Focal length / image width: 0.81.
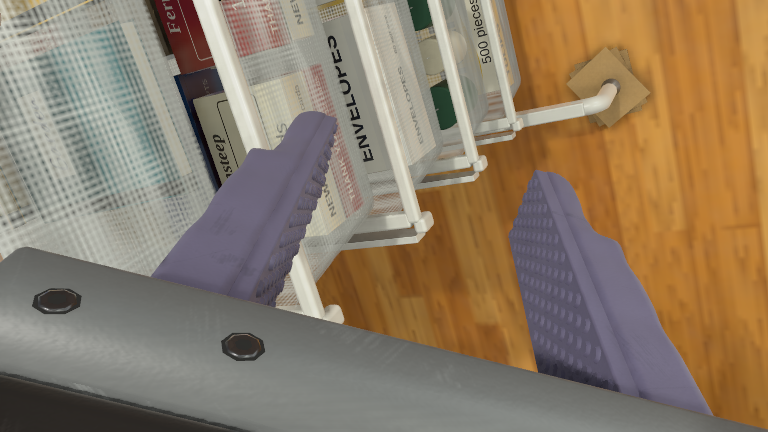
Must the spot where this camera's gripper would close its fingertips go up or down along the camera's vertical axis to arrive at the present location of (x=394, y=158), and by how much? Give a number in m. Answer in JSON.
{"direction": "up", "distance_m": 0.043}

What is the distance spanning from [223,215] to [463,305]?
1321mm

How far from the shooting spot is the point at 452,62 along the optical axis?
2.364 ft

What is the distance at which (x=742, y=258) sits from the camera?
3.645 ft

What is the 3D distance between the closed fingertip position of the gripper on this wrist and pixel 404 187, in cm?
40.4

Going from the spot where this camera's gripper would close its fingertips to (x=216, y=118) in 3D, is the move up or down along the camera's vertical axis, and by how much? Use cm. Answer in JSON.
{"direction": "up", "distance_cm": 7.2}

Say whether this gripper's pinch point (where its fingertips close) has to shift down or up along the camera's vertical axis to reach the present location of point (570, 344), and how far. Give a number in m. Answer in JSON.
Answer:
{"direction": "down", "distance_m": 0.036}

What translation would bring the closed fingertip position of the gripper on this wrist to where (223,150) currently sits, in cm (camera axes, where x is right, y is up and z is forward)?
(-15.2, 4.6, 35.5)

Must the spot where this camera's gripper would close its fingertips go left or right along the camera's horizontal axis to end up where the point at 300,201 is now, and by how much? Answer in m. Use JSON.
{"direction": "left", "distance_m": 0.030}

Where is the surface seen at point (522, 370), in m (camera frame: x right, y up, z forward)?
(0.017, -0.019, 0.077)

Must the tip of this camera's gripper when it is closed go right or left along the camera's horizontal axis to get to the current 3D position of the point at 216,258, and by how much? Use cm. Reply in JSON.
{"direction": "left", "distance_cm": 3.9}

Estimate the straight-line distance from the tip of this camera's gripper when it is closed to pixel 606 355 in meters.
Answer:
0.091

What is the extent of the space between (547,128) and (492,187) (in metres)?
0.166

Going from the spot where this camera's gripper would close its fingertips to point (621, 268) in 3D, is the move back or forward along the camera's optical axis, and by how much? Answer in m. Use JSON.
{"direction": "back", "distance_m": 0.051}

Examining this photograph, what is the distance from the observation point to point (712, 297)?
1.160m

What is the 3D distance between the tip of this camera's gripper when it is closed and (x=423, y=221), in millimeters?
415

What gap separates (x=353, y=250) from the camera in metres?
1.476

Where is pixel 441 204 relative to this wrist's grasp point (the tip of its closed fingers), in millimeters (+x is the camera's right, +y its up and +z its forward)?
(110, 14, 1144)

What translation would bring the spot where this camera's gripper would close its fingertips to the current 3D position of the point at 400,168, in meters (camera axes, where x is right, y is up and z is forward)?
(0.003, 0.034, 0.398)
